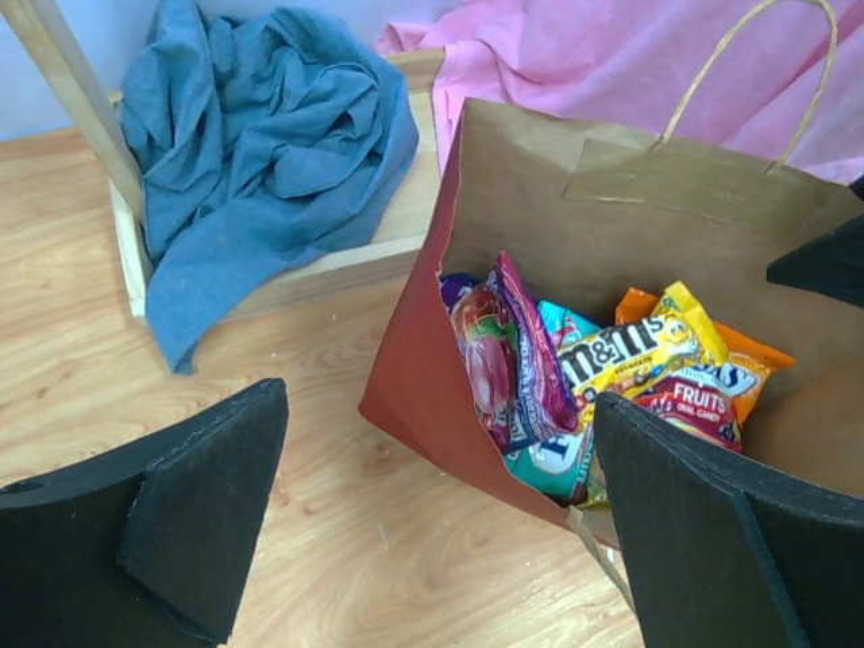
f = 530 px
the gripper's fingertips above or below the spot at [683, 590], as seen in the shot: above
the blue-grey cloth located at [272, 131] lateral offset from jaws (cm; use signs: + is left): 15.5
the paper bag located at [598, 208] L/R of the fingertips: right
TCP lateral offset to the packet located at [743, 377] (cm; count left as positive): -22.2
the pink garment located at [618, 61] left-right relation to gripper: right
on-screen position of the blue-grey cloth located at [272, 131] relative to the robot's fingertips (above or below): above
